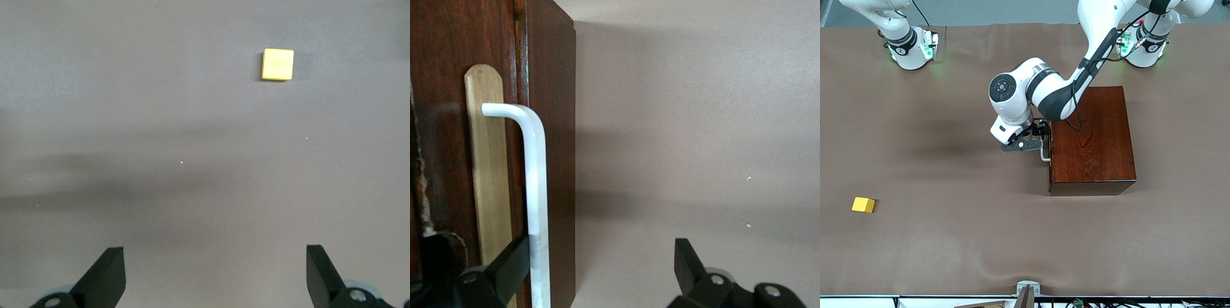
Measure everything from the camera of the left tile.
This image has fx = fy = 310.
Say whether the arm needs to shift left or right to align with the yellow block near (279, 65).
right
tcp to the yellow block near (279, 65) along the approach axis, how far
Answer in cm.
about 38.4cm
